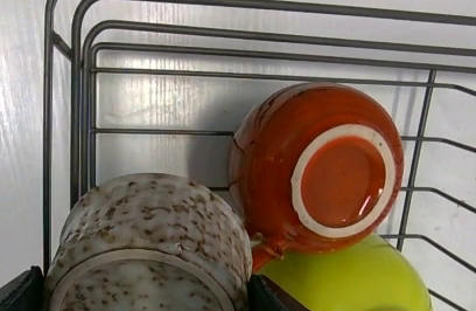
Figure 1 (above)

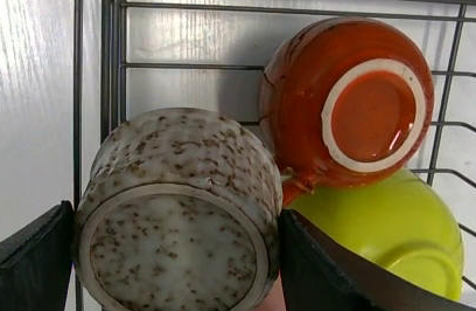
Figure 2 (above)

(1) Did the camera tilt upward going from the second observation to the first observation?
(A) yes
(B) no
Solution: (A)
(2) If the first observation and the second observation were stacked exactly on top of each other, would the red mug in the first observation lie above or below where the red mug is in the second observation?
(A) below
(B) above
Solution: (A)
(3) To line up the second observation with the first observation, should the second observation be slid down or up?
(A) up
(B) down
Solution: (B)
